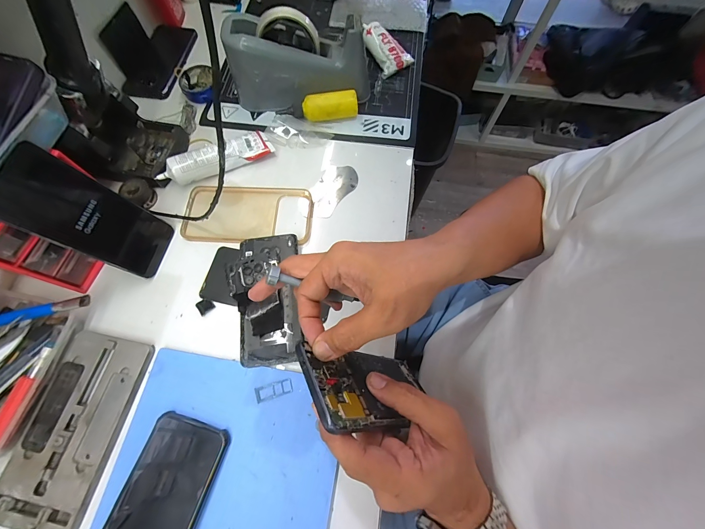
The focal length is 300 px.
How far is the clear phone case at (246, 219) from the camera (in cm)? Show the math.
Edges: (184, 213), (313, 216)
True span ≈ 17.7 cm
Apparent span = sqrt((313 - 184)^2 + (216 - 213)^2) = 129 px
Distance from the camera = focal length * true span / apparent span = 300 * 17.7 / 129 = 41.2 cm
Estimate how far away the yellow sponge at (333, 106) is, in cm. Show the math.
Edges: (302, 110), (358, 103)
True span ≈ 8.6 cm
Apparent span = sqrt((358 - 302)^2 + (110 - 103)^2) = 56 px
Distance from the camera = focal length * true span / apparent span = 300 * 8.6 / 56 = 46.1 cm
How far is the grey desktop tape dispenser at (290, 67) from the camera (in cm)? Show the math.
Edges: (227, 63), (367, 63)
True span ≈ 20.6 cm
Apparent span = 367 - 227 = 140 px
Distance from the camera = focal length * true span / apparent span = 300 * 20.6 / 140 = 44.1 cm
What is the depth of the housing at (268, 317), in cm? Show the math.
Edges: (262, 237), (265, 366)
True span ≈ 15.4 cm
Apparent span = sqrt((265 - 262)^2 + (366 - 237)^2) = 129 px
Distance from the camera = focal length * true span / apparent span = 300 * 15.4 / 129 = 35.8 cm
